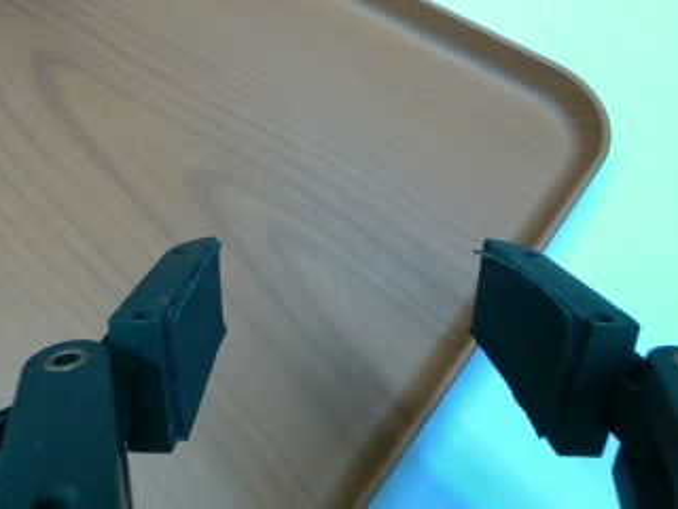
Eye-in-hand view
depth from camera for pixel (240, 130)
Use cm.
Looks like 17.8 cm.
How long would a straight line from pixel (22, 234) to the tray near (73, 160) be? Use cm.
About 3.4 cm.
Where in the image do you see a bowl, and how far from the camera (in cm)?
I can't spot any bowl.
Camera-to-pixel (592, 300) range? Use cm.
Its depth is about 7.8 cm.
